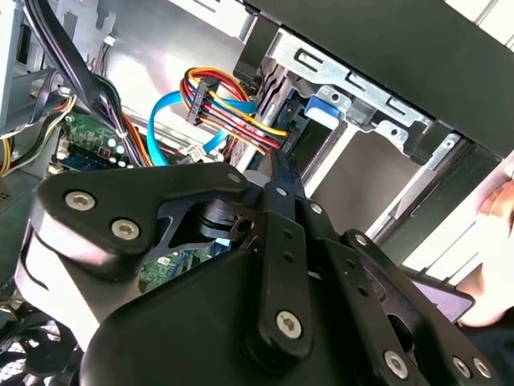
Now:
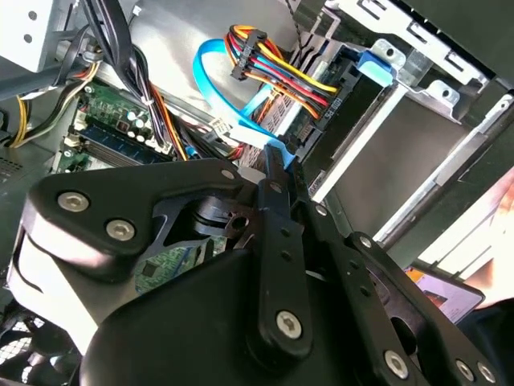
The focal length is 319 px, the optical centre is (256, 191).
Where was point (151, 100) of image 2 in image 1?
[125, 133]
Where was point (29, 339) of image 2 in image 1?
[24, 360]
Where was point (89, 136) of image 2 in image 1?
[71, 164]
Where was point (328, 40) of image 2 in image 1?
[285, 76]
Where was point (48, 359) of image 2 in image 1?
[42, 380]
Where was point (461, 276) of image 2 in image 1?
[450, 282]
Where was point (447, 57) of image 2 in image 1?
[388, 103]
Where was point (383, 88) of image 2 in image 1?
[333, 128]
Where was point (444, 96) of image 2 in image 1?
[393, 134]
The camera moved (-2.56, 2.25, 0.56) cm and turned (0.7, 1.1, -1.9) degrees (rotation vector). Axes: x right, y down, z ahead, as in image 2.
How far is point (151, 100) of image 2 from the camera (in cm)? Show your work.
In image 1: (125, 133)
Lens distortion: small
With the camera's turn undone = (125, 133) rotated by (-0.7, -1.1, 1.9) degrees = (120, 132)
Disparity in y = 132 - 100 = 32 px
Pixels from centre = 132 - 191 = -59 px
Depth = (focal length · move down - pixels from centre · move ahead) / disparity = (319 · 2.25 - (-59) · 0.56) / 32 = (717.75 - (-33.04)) / 32 = 750.79 / 32 = 23.5 cm
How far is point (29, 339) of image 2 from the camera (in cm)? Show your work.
In image 1: (24, 360)
Lens distortion: small
With the camera's turn undone = (24, 360) rotated by (-0.7, -1.1, 1.9) degrees = (7, 359)
Disparity in x = 7 - 29 = -22 px
Pixels from centre = 7 - 256 = -249 px
Depth = (focal length · move right - pixels from centre · move ahead) / disparity = (319 · (-2.56) - (-249) · 0.56) / (-22) = (-816.64 - (-139.44)) / (-22) = -677.2 / (-22) = 30.8 cm
